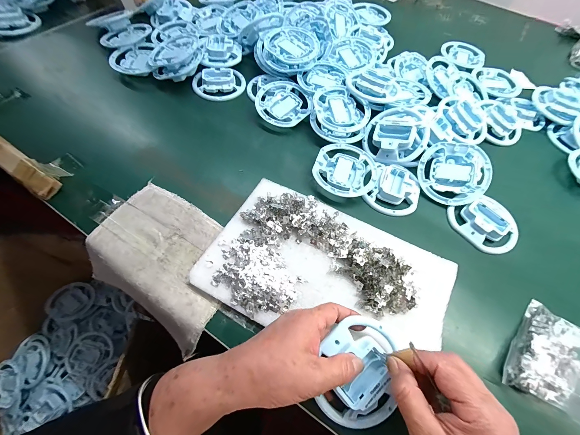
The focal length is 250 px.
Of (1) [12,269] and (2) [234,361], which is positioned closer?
(2) [234,361]

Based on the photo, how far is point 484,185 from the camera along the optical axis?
39.4 cm

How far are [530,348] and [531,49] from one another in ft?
2.800

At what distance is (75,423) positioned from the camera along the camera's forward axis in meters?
0.227

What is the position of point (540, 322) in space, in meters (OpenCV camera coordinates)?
(0.315, 0.132, 0.310)

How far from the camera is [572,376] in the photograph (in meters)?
0.291

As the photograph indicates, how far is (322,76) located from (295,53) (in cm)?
6.9

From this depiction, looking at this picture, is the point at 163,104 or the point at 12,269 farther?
the point at 12,269

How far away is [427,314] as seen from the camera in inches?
12.03

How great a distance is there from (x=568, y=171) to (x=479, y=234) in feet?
0.904

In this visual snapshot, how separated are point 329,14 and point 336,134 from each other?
13.55 inches

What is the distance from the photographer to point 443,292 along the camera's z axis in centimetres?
32.0

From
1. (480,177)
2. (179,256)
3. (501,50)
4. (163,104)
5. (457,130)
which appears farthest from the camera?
(501,50)

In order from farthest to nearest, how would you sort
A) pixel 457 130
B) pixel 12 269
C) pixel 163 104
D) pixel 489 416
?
pixel 12 269
pixel 163 104
pixel 457 130
pixel 489 416

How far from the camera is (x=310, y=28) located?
1.811 ft

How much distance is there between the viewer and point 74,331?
671 millimetres

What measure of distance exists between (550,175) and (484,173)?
200 millimetres

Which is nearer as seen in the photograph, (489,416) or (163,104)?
(489,416)

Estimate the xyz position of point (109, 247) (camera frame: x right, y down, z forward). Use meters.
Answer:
(-0.241, 0.040, 0.329)

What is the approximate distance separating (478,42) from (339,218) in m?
0.756

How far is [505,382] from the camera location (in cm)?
28.1

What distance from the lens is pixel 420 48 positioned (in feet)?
2.125

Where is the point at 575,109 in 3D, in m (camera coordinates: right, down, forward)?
(0.578, -0.219, 0.499)
